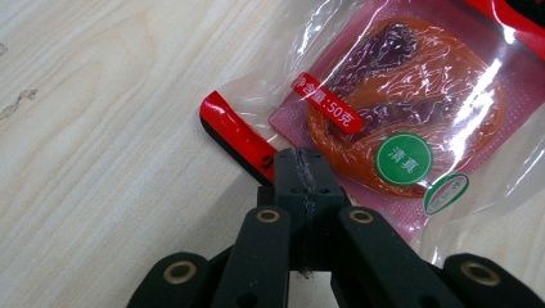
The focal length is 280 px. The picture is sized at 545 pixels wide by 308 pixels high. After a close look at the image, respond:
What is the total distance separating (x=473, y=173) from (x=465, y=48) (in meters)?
0.054

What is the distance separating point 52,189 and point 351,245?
0.115 metres

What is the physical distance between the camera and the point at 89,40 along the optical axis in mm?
125

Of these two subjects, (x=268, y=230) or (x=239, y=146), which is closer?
(x=268, y=230)

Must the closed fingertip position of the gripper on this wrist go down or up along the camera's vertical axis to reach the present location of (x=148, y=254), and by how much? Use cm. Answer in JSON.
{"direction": "down", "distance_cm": 3.2}

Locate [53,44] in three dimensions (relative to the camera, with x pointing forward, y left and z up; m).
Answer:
(0.124, 0.098, 0.049)

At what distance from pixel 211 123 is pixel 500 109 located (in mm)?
106

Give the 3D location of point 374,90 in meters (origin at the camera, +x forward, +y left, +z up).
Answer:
(0.093, -0.035, 0.021)

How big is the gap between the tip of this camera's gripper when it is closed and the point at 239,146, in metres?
0.025

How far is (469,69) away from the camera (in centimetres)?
10.3

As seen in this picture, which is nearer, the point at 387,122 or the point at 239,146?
the point at 387,122

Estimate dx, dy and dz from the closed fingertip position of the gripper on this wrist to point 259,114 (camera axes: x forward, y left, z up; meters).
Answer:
(0.006, 0.016, 0.023)

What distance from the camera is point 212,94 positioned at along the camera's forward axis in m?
0.118

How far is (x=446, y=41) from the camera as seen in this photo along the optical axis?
0.305 feet

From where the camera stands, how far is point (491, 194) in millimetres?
117

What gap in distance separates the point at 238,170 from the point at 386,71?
0.217 ft

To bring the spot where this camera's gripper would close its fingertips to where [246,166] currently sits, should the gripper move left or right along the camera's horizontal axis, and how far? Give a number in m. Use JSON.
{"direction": "left", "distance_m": 0.021}

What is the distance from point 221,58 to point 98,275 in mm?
101

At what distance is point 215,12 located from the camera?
131 mm

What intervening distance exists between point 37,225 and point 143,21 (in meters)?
0.097

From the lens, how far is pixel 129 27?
0.127 metres

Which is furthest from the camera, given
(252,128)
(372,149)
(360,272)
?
(252,128)

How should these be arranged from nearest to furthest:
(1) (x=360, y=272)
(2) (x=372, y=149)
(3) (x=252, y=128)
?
(1) (x=360, y=272) → (2) (x=372, y=149) → (3) (x=252, y=128)

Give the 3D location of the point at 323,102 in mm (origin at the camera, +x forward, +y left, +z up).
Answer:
(96, -18, 18)

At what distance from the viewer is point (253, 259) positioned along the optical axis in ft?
0.184

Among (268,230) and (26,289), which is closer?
(268,230)

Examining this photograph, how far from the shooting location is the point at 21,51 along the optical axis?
0.123m
